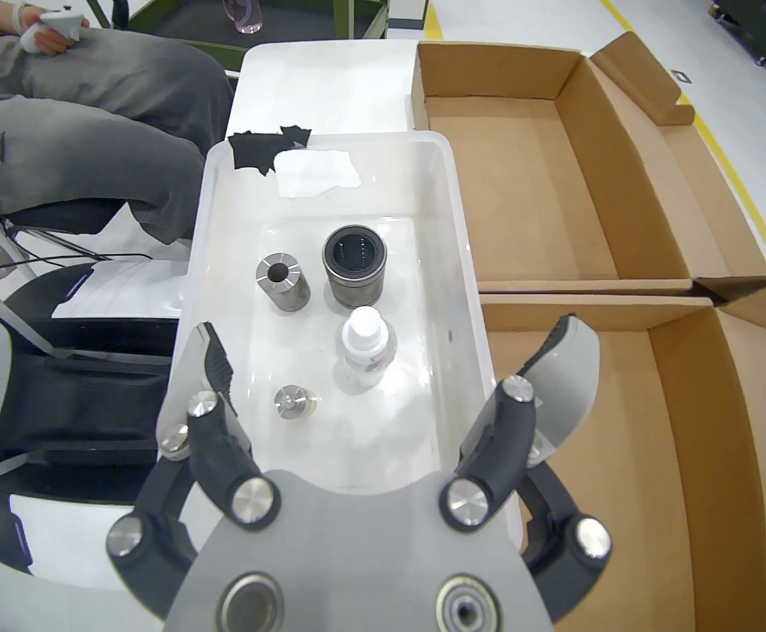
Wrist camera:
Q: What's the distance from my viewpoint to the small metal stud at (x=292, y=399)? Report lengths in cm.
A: Close to 21.2 centimetres.
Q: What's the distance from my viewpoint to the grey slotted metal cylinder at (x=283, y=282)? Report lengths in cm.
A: Close to 23.9 centimetres.
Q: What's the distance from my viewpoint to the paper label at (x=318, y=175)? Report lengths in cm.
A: Close to 26.1 centimetres.
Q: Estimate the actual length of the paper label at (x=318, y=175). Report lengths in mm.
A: 73 millimetres, roughly.
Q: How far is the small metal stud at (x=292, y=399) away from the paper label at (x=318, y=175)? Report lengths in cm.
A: Best guess: 19.6 centimetres.
